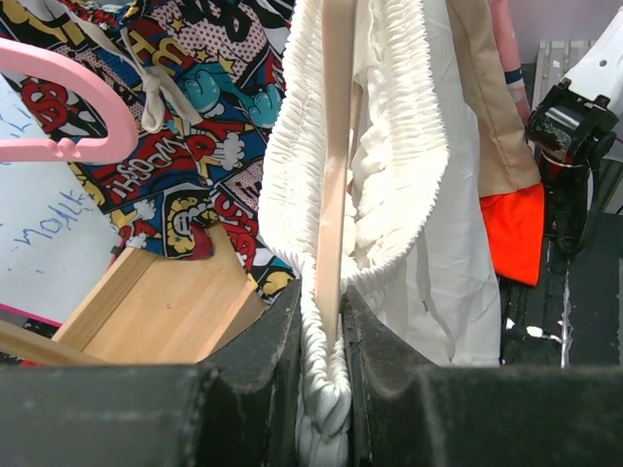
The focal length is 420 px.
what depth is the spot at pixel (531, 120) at I'd estimate 48.7 cm.
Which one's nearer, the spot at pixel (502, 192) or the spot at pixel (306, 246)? The nearer one is the spot at pixel (306, 246).
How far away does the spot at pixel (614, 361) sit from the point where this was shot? I'd estimate 43.5 cm.
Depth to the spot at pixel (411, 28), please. I'd say 18.0 cm.
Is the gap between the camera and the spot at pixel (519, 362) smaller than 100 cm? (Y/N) Y.
